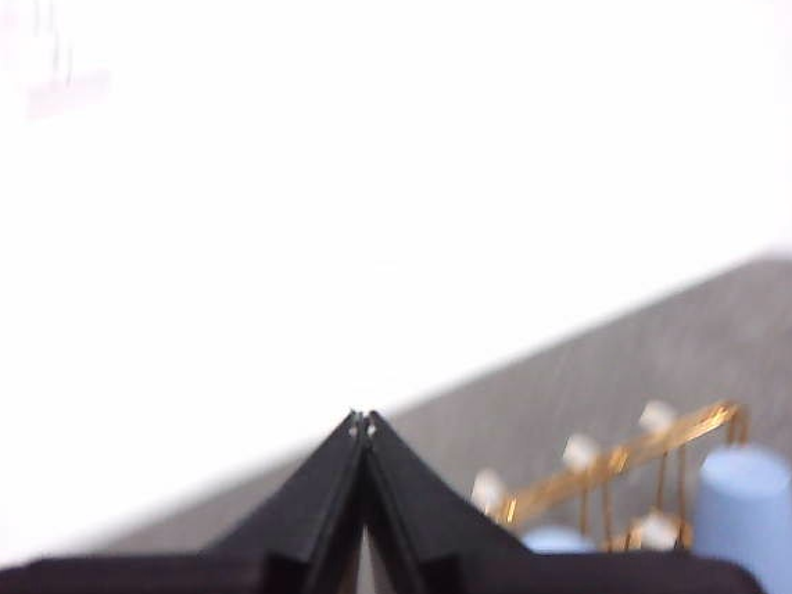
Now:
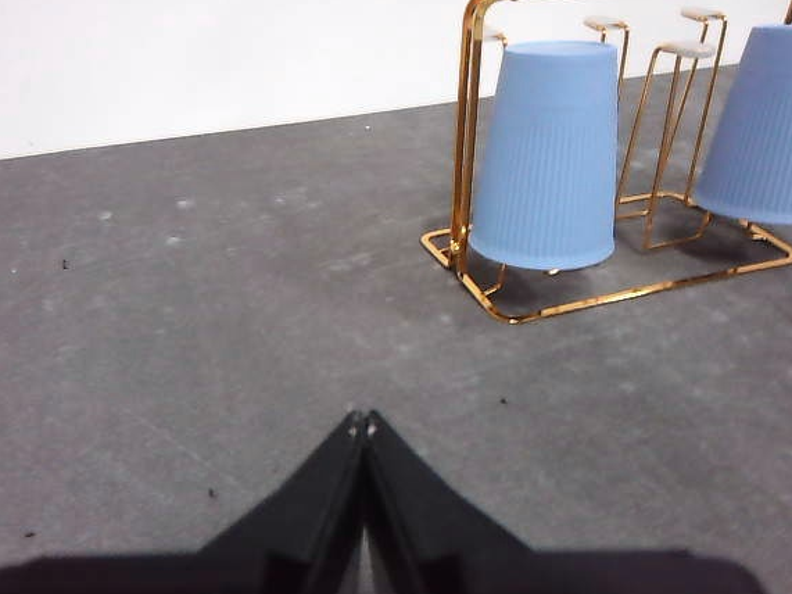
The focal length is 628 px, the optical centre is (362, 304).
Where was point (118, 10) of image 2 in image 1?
[171, 404]
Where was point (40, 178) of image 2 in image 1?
hidden
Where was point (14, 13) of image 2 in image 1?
[89, 431]
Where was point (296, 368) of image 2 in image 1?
out of view
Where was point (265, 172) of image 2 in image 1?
hidden
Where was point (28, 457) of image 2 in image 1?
out of view
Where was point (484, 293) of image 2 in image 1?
out of view
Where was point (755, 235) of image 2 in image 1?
hidden
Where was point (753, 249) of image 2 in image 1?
out of view
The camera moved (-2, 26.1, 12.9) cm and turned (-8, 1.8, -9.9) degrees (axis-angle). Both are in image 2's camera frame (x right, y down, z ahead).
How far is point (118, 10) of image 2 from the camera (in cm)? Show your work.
Match in image 1: (171, 404)
Lens distortion: small
Without the rotation = (171, 404) rotated by (8, -1.8, 9.9) degrees = (144, 281)
Disparity in y = 281 - 10 = 271 px
Pixels from centre = 281 - 304 = -23 px
Depth = (focal length · move down - pixels from centre · move ahead) / disparity = (628 · 26.1 - (-23) · 12.9) / 271 = (16390.8 - (-296.7)) / 271 = 16687.5 / 271 = 61.6 cm
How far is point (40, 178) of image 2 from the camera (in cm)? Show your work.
Match in image 1: hidden, so can't triangulate
Depth by eye ≈ 59.4 cm
